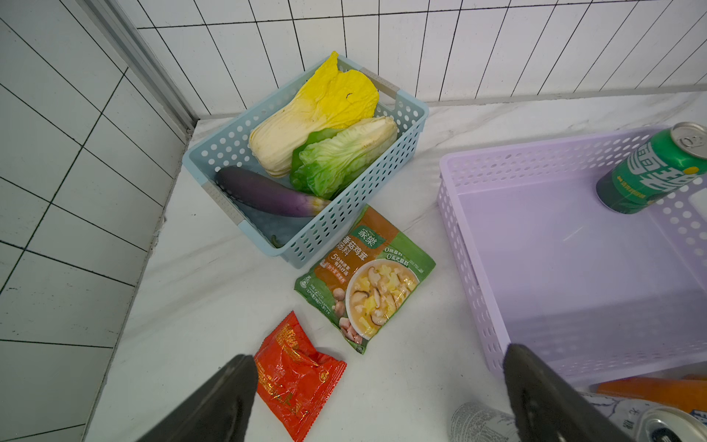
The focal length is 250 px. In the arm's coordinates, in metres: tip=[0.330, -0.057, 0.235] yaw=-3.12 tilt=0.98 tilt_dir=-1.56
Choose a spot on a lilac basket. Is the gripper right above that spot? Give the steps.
Lilac basket: at (585, 281)
Spot straight below the gripper: (364, 367)
Offset right in the image: about 0.293 m
Offset up in the image: about 0.091 m
Image right, in the arm's axes = (cos(yaw), sin(yaw)) = (cos(-3.12), sin(-3.12)) = (-1.000, -0.022)
Image up, in the arm's axes = (-sin(yaw), cos(yaw)) = (0.022, -1.000)
Move = offset right * image right + offset up * image up = 0.293 * (-1.000, -0.022) + 0.091 * (0.022, -1.000) = (-0.291, -0.097) m
New position = tip + move = (0.330, -0.057) + (-0.291, -0.097) = (0.039, -0.154) m
Distance to move = sqrt((-0.291)^2 + (-0.097)^2) = 0.307 m
Lined up (within 0.02 m)? 0.307 >= 0.02, so no
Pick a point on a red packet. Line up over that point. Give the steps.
Red packet: at (300, 373)
Spot straight below the gripper: (364, 367)
Offset right in the image: about -0.070 m
Offset up in the image: about -0.005 m
Image right, in the arm's axes = (cos(yaw), sin(yaw)) = (cos(-3.12), sin(-3.12)) = (-1.000, -0.022)
Image up, in the arm's axes = (-sin(yaw), cos(yaw)) = (0.022, -1.000)
Move = offset right * image right + offset up * image up = -0.070 * (-1.000, -0.022) + (-0.005) * (0.022, -1.000) = (0.070, 0.007) m
New position = tip + move = (0.330, -0.057) + (0.070, 0.007) = (0.400, -0.050) m
Distance to move = sqrt(0.070^2 + 0.007^2) = 0.070 m
Lined up to begin with (within 0.02 m)? 0.070 >= 0.02, so no
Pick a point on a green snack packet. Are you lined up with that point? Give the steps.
Green snack packet: at (362, 281)
Spot straight below the gripper: (364, 367)
Offset right in the image: about -0.002 m
Offset up in the image: about 0.092 m
Image right, in the arm's axes = (cos(yaw), sin(yaw)) = (cos(-3.12), sin(-3.12)) = (-1.000, -0.022)
Image up, in the arm's axes = (-sin(yaw), cos(yaw)) = (0.022, -1.000)
Move = offset right * image right + offset up * image up = -0.002 * (-1.000, -0.022) + 0.092 * (0.022, -1.000) = (0.004, -0.092) m
New position = tip + move = (0.330, -0.057) + (0.004, -0.092) = (0.334, -0.149) m
Distance to move = sqrt(0.004^2 + (-0.092)^2) = 0.092 m
Lined up (within 0.02 m)? 0.092 >= 0.02, so no
